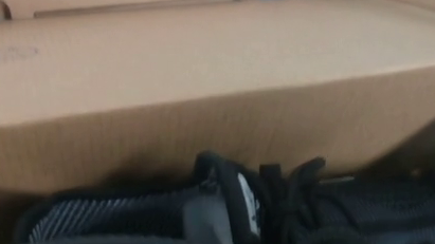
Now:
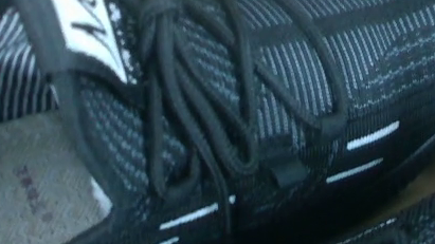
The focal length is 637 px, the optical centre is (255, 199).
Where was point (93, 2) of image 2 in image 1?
[253, 199]
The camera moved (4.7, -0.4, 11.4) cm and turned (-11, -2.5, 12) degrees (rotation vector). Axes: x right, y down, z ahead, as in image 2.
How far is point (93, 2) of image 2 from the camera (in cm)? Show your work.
In image 1: (253, 199)
Lens distortion: small
With the camera's turn undone = (253, 199) rotated by (11, 2.5, -12) degrees = (268, 74)
Disparity in x = 268 - 93 = 175 px
Pixels from centre = 268 - 255 = 13 px
Depth = (focal length × move right - pixels from centre × move ahead) / disparity = (637 × 4.7 - 13 × 11.4) / 175 = (2993.9 - 148.2) / 175 = 2845.7 / 175 = 16.3 cm
